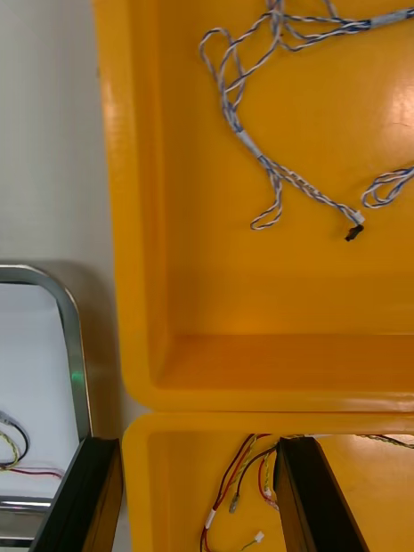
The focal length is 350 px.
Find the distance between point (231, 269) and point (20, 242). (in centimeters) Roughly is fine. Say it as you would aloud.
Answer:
sixteen centimetres
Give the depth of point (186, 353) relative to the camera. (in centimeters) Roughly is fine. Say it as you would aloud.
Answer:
twenty-five centimetres
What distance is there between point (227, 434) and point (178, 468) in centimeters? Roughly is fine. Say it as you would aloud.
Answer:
six centimetres
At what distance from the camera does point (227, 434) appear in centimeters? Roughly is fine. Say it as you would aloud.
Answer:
thirty centimetres
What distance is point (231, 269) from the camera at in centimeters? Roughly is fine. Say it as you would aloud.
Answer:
twenty-six centimetres
